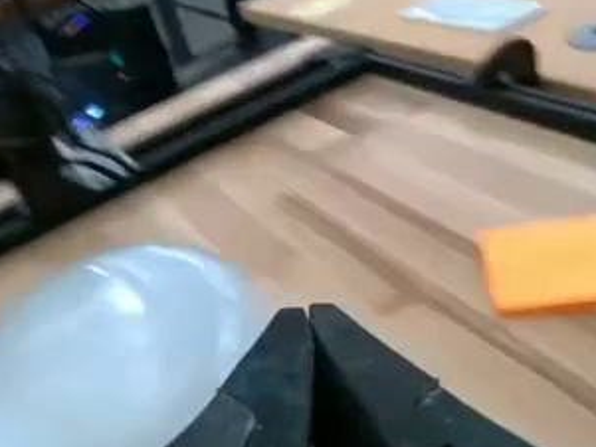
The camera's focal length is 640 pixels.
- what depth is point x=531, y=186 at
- 47 cm from the camera.
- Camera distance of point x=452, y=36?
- About 75 cm.
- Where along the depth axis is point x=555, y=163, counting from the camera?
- Estimated at 49 cm.
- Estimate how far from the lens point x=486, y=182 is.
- Roughly 49 cm.
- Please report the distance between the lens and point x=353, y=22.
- Close to 89 cm.
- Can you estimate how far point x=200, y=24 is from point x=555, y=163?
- Close to 335 cm.
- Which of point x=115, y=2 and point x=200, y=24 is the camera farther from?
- Farther: point x=200, y=24
